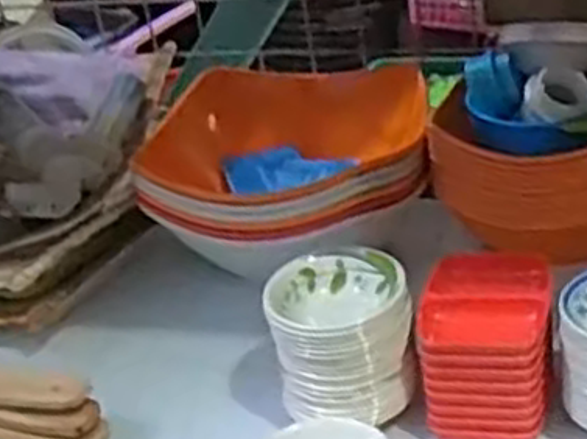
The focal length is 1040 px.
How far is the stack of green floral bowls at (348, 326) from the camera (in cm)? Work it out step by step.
Edges: (350, 246), (350, 419)
Physical span ≈ 11.2 cm
Span in pixels = 419 - 246 = 173 px
Distance = focal length * physical span / span in pixels = 1040 * 11.2 / 173 = 67.3 cm
